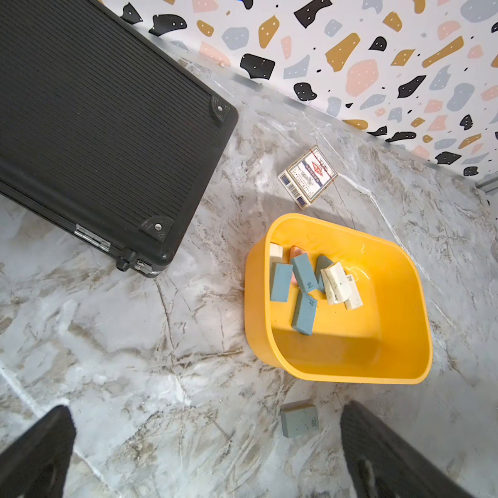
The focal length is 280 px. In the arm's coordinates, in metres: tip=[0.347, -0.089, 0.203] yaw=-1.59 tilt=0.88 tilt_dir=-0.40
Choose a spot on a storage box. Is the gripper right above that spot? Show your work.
Storage box: at (408, 301)
Going straight down, the gripper lands at: (125, 382)
Gap right in the picture ≈ 0.350 m
Gap up in the picture ≈ 0.086 m
Picture right, in the arm's axes = (cos(yaw), sin(yaw)) = (cos(-1.59), sin(-1.59)) = (-0.019, -1.000)
Picture up, in the arm's axes = (-sin(yaw), cos(yaw)) = (1.000, -0.019)
Move = gap right × picture right + gap up × picture up = 0.350 × (-0.019, -1.000) + 0.086 × (1.000, -0.019) = (0.079, -0.352) m
Target = tip + move = (0.347, -0.089) + (0.079, -0.352) = (0.426, -0.441) m
Length of the move = √(0.079² + (-0.352)²) = 0.361 m
Lined up (within 0.02 m)? 0.361 ≥ 0.02, so no
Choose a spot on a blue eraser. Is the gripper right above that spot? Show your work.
Blue eraser: at (303, 270)
Going straight down, the gripper lands at: (125, 382)
Gap right in the picture ≈ 0.200 m
Gap up in the picture ≈ 0.116 m
Picture right, in the arm's axes = (cos(yaw), sin(yaw)) = (cos(-1.59), sin(-1.59)) = (-0.019, -1.000)
Picture up, in the arm's axes = (-sin(yaw), cos(yaw)) = (1.000, -0.019)
Move = gap right × picture right + gap up × picture up = 0.200 × (-0.019, -1.000) + 0.116 × (1.000, -0.019) = (0.112, -0.202) m
Target = tip + move = (0.347, -0.089) + (0.112, -0.202) = (0.459, -0.291) m
Length of the move = √(0.112² + (-0.202)²) = 0.231 m
Lined up (within 0.02 m)? 0.231 ≥ 0.02, so no
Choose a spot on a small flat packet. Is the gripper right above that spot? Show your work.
Small flat packet: at (307, 175)
Going straight down, the gripper lands at: (125, 382)
Gap right in the picture ≈ 0.229 m
Gap up in the picture ≈ 0.253 m
Picture right, in the arm's axes = (cos(yaw), sin(yaw)) = (cos(-1.59), sin(-1.59)) = (-0.019, -1.000)
Picture up, in the arm's axes = (-sin(yaw), cos(yaw)) = (1.000, -0.019)
Move = gap right × picture right + gap up × picture up = 0.229 × (-0.019, -1.000) + 0.253 × (1.000, -0.019) = (0.249, -0.234) m
Target = tip + move = (0.347, -0.089) + (0.249, -0.234) = (0.596, -0.323) m
Length of the move = √(0.249² + (-0.234)²) = 0.342 m
Lined up (within 0.02 m)? 0.342 ≥ 0.02, so no
